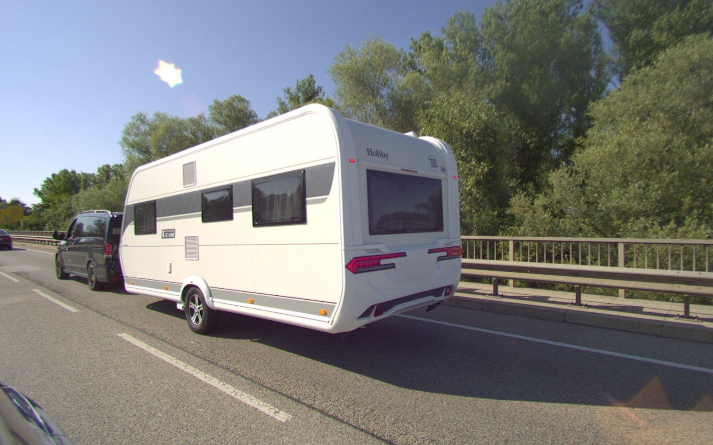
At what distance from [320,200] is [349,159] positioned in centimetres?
59

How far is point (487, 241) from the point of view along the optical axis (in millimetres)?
4665

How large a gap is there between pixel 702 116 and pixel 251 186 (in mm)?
11181

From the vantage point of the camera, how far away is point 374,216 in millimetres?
3338

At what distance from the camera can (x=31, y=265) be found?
602 inches

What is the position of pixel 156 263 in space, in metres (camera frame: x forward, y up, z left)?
(6.32, -0.63, 3.20)

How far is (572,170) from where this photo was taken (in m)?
9.01

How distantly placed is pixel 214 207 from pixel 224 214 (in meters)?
0.16

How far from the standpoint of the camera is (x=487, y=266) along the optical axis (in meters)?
4.67

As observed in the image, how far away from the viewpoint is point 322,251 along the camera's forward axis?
147 inches

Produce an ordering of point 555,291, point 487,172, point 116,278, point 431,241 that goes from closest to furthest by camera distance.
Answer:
point 431,241, point 487,172, point 555,291, point 116,278

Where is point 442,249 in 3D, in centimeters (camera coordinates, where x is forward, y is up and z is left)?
(389, -25, -84)

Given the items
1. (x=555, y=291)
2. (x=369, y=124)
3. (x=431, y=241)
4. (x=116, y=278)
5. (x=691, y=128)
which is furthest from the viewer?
(x=691, y=128)

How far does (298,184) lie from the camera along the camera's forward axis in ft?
13.4

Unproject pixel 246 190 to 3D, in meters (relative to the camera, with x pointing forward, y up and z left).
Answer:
(4.43, 0.35, 1.23)

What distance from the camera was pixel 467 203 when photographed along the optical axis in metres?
4.65

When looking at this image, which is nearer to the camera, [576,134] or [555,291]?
[555,291]

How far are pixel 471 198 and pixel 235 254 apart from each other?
2867 millimetres

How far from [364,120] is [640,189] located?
22.8 ft

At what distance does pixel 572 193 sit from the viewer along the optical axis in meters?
9.05

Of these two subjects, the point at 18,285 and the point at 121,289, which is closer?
the point at 121,289

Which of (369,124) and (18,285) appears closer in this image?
(369,124)

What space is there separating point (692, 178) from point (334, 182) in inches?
328
